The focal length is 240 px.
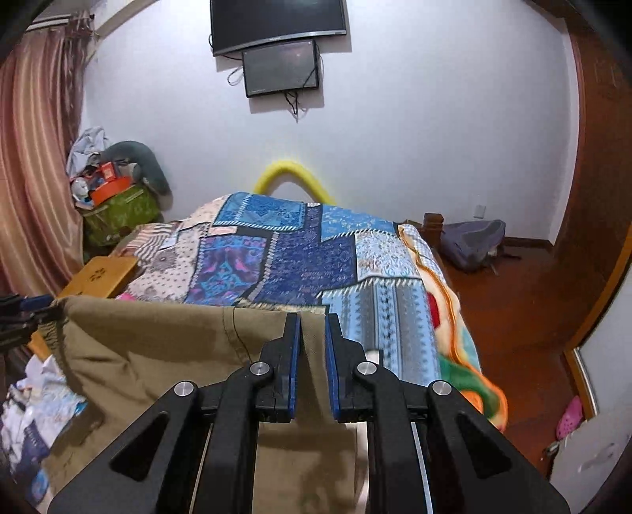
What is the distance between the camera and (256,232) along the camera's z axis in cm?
61.2

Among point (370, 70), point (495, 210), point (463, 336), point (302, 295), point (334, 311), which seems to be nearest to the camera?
point (463, 336)

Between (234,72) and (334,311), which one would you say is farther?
(234,72)

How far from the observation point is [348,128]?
115.0 cm

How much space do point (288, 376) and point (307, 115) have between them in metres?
1.336

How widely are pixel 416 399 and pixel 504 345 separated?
118.1 centimetres

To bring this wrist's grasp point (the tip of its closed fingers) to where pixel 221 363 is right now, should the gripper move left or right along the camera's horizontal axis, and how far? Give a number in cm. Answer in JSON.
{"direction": "left", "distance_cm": 5.7}

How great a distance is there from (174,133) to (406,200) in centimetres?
151.0

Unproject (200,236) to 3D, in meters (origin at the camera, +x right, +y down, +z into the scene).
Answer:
(-0.294, -0.070, 0.615)

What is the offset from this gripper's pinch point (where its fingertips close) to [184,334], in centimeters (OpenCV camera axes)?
(-8.1, 1.0, 0.8)

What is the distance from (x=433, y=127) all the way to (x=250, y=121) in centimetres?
101.7

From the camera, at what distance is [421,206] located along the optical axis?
1.347 meters

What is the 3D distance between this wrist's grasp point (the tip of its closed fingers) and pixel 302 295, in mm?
319

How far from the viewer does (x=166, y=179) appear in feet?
4.644

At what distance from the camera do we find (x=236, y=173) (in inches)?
53.85

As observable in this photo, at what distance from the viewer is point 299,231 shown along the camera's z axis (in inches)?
24.00

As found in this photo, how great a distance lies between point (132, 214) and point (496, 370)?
6.965 ft

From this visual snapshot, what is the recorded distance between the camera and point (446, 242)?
120.0 centimetres

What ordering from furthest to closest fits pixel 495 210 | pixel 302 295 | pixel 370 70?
pixel 495 210, pixel 370 70, pixel 302 295

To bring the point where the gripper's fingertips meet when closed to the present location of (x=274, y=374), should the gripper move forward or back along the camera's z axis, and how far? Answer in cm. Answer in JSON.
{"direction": "back", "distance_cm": 5.4}

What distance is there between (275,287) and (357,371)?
417 mm

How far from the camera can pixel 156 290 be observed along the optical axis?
0.522m

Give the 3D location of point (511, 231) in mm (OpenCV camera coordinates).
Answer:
(1491, -222, 1328)

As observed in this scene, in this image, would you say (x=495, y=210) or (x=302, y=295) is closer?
(x=302, y=295)

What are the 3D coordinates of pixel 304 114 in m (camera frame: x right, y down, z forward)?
(-0.024, -0.783, 1.129)

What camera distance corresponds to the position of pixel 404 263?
16.99 inches

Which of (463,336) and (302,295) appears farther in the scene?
(302,295)
